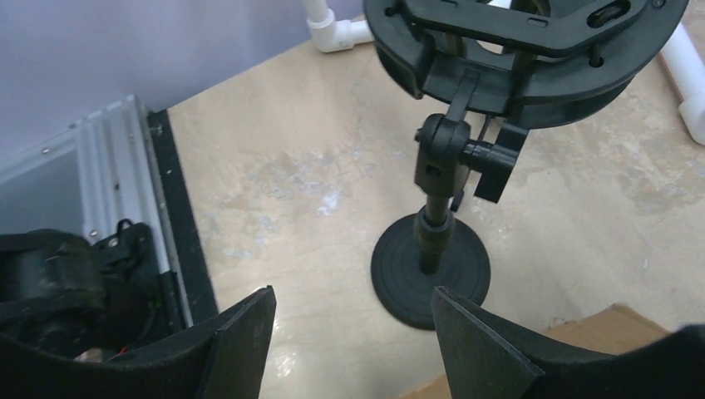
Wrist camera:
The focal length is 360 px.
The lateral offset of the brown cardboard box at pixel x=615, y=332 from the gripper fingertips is 15.6cm right.
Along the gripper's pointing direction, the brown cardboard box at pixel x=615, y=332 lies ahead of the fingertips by 2.0cm.
